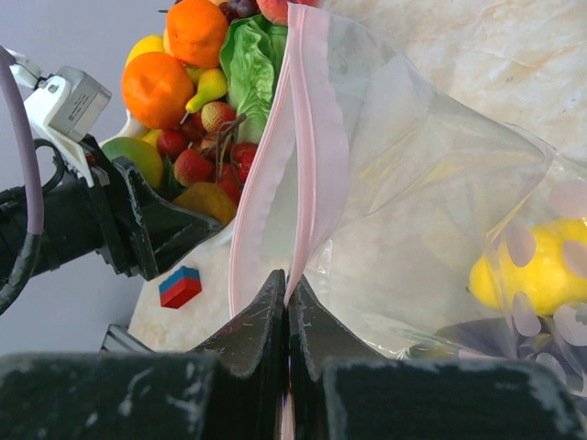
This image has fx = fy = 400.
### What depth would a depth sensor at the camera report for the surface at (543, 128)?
0.365 meters

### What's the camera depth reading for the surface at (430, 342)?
0.362 meters

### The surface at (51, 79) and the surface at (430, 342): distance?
0.367 meters

